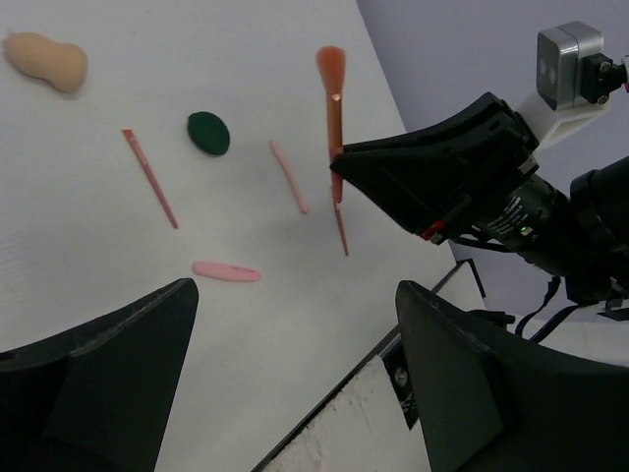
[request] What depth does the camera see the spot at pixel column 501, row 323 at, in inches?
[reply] About 19.8 in
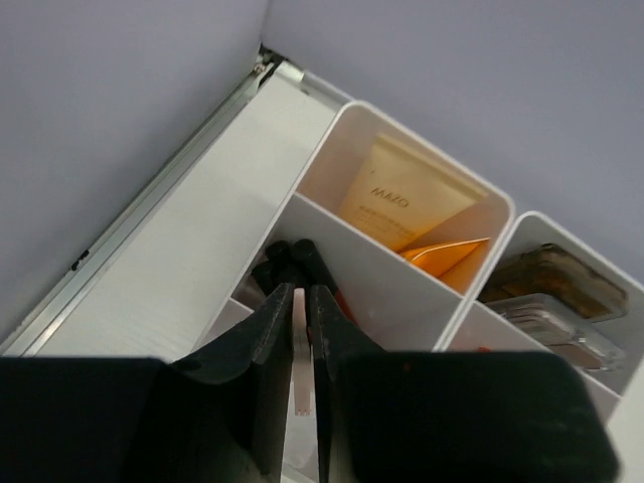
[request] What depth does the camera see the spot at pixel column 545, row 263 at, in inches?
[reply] About 7.4 in
